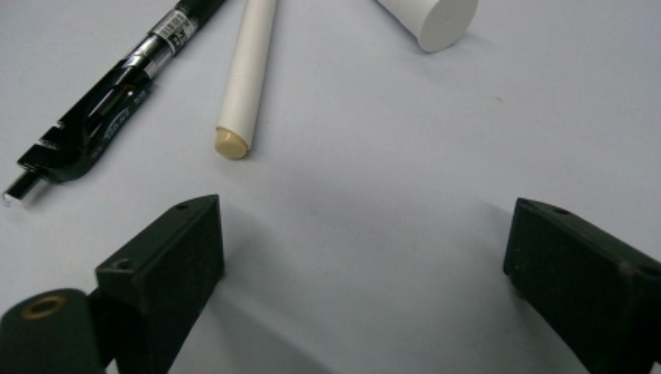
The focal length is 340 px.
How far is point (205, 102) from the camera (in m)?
0.13
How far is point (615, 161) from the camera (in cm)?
11.9
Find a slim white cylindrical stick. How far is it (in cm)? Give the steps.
Pixel: (239, 108)
Endpoints: (229, 74), (262, 81)
Size in pixels = sqrt((262 - 229)^2 + (81 - 74)^2) = 34 px
Physical size: about 1.2 cm
Depth = focal length * physical size / size in pixels = 340 * 1.2 / 34 = 12.0 cm
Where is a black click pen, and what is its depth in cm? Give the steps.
Pixel: (58, 159)
Endpoints: (96, 84), (128, 116)
Size in pixels = sqrt((128 - 96)^2 + (116 - 84)^2) = 45 px
Physical size: about 1.5 cm
Depth = focal length * physical size / size in pixels = 340 * 1.5 / 45 = 11.3 cm
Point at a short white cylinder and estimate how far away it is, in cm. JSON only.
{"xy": [437, 19], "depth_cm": 12.9}
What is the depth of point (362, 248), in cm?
10.3
